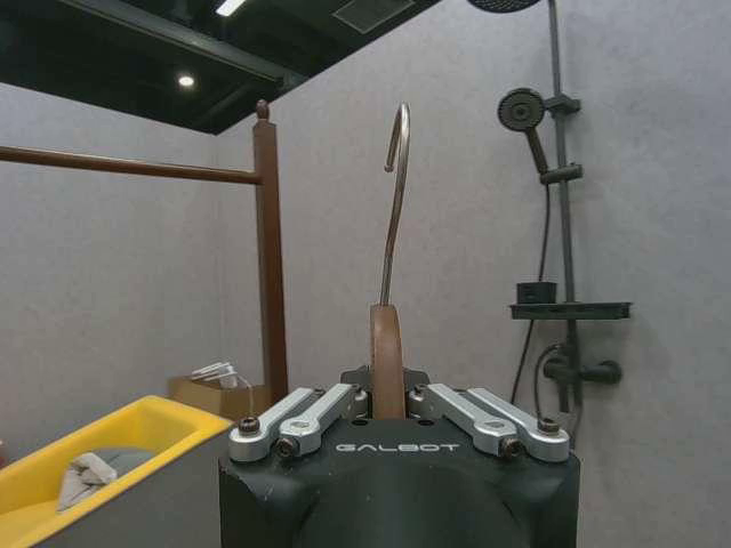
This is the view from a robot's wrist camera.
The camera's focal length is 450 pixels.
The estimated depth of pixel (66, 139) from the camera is 2.07 m.
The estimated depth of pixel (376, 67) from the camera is 1.76 m.
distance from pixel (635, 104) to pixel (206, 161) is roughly 1.95 m
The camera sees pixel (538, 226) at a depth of 1.30 m.
